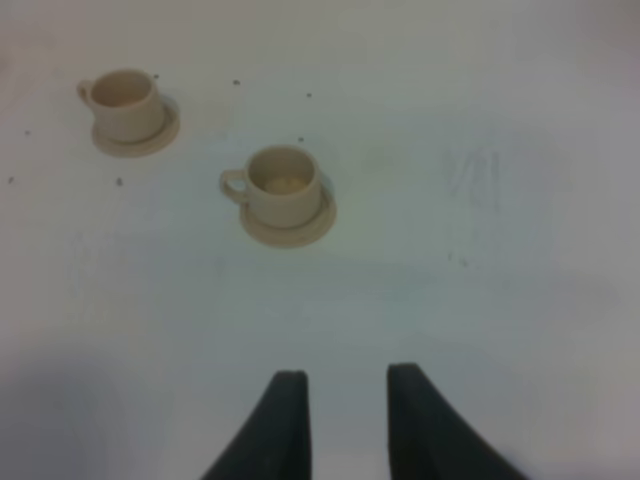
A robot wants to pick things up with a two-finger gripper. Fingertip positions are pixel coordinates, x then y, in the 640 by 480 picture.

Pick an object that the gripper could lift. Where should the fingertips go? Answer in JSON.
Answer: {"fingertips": [[83, 127], [174, 103]]}

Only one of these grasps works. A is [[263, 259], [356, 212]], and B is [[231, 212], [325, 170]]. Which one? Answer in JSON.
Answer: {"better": "B", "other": "slips"}

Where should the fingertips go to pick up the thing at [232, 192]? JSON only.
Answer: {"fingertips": [[235, 214], [327, 175]]}

